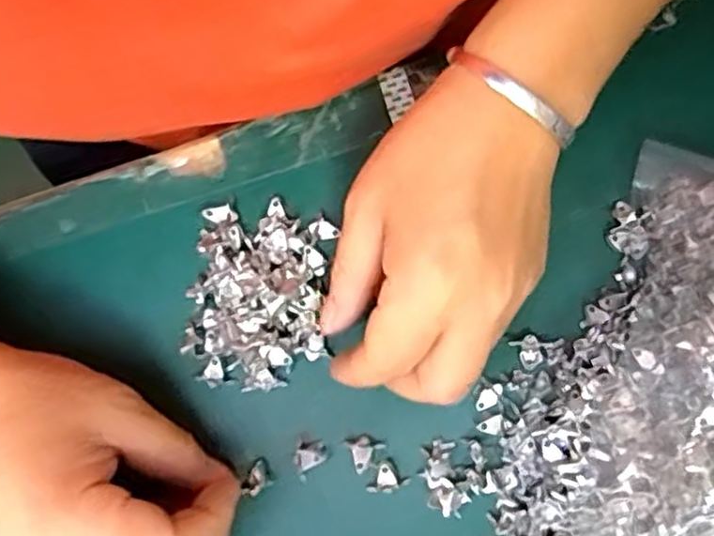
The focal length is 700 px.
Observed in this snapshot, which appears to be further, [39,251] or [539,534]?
[39,251]

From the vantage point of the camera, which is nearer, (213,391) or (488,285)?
(488,285)

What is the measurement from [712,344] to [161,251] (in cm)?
22.9

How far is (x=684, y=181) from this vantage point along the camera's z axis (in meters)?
0.280

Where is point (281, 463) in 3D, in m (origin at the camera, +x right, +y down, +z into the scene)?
(-0.029, 0.081, 0.307)

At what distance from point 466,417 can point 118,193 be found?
181mm

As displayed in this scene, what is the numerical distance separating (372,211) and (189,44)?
8.0 centimetres

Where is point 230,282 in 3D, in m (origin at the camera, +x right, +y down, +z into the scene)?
(-0.050, 0.005, 0.303)

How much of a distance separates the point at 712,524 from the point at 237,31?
0.726 feet

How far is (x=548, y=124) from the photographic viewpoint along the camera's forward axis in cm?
23.6

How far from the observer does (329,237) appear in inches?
12.20

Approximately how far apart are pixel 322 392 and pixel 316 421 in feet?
0.040

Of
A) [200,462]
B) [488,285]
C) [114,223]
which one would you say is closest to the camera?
[488,285]

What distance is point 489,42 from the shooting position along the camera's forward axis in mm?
235

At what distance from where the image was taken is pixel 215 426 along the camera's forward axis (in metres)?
0.313

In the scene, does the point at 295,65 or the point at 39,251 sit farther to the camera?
the point at 39,251

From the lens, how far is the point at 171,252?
0.322m

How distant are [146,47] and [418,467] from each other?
0.621 feet

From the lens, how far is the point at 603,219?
0.296 m

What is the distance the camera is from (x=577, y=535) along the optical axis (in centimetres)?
26.4

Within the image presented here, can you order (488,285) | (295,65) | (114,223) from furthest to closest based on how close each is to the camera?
(114,223) → (295,65) → (488,285)

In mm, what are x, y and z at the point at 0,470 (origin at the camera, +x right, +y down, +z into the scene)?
(-109, 63, 245)

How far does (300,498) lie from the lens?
0.305m
